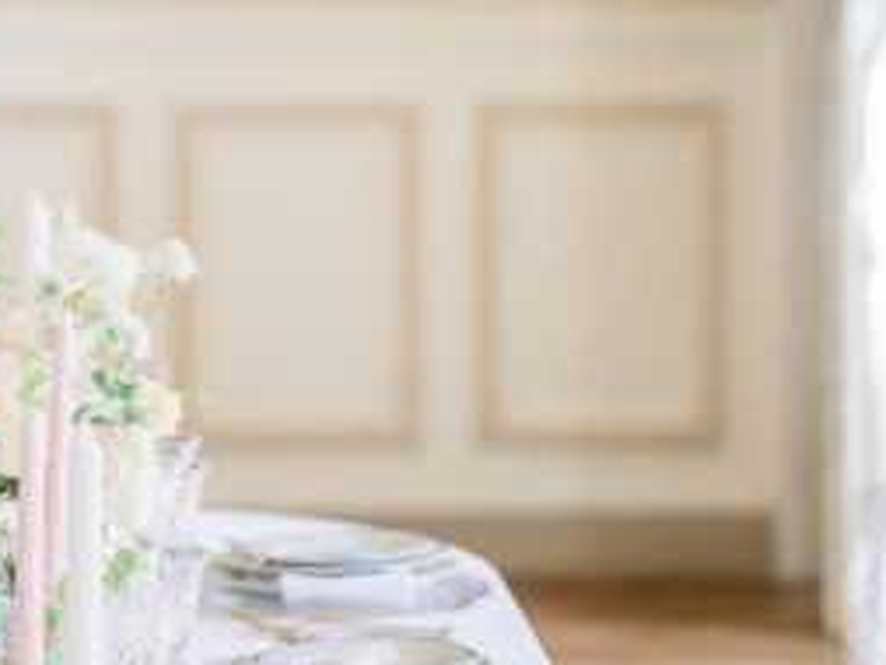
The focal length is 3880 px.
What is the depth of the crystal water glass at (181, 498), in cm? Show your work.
Opposite edges: (180, 439), (174, 543)
Real span: about 8.0 cm
Span in the image = sqrt((180 - 174)^2 + (543 - 439)^2) = 104 px
Depth = focal length * real span / span in the image = 3880 * 8.0 / 104 = 298.5 cm
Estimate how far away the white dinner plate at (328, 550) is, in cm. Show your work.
Opposite edges: (205, 543), (450, 552)
Real span: about 23.0 cm
Span in the image = sqrt((450 - 205)^2 + (552 - 543)^2) = 245 px
Depth = focal length * real span / span in the image = 3880 * 23.0 / 245 = 364.2 cm
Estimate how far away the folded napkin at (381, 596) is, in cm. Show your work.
Opposite edges: (282, 610), (484, 590)
Real span: about 18.1 cm
Span in the image = sqrt((484 - 282)^2 + (610 - 590)^2) = 203 px
Depth = focal length * real span / span in the image = 3880 * 18.1 / 203 = 346.0 cm
